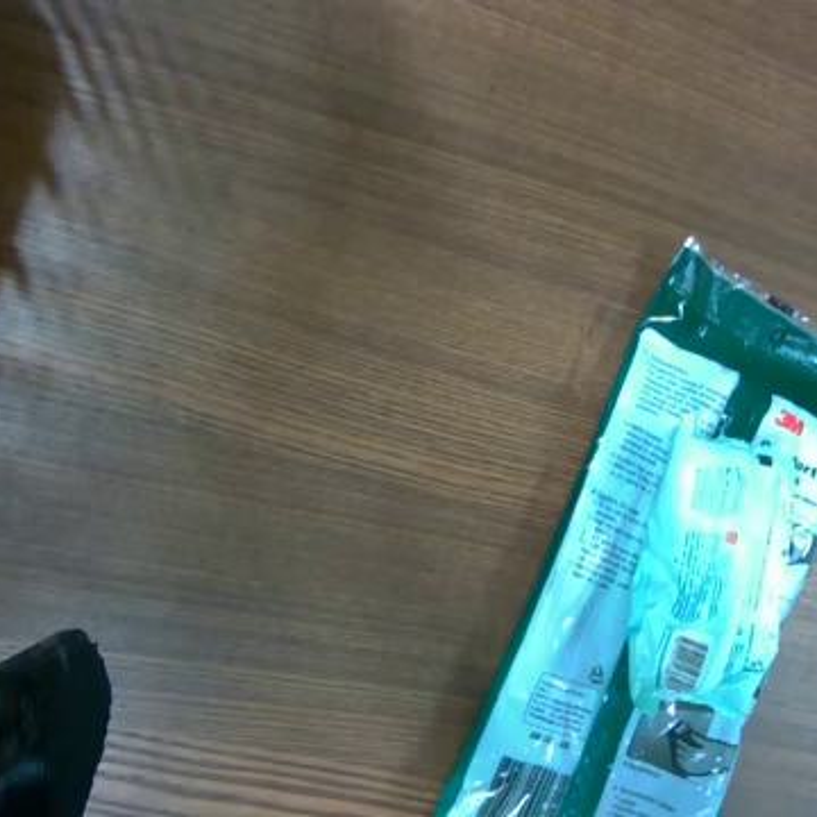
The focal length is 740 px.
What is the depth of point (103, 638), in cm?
27.9
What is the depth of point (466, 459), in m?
0.317
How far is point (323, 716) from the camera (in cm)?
30.1
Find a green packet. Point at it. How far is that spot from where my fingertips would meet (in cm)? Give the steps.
Where the fingertips would meet: pixel (484, 670), depth ≈ 9.5 cm
Green packet: pixel (573, 752), depth ≈ 31.4 cm
Ahead = object depth - fingertip depth = 31.4 - 9.5 = 21.9 cm
Right of the fingertips ≈ 3.6 cm
Down from the fingertips ≈ 11.3 cm
Total distance = √(ahead² + right² + down²) = √(21.9² + 3.6² + 11.3²) = 24.9 cm
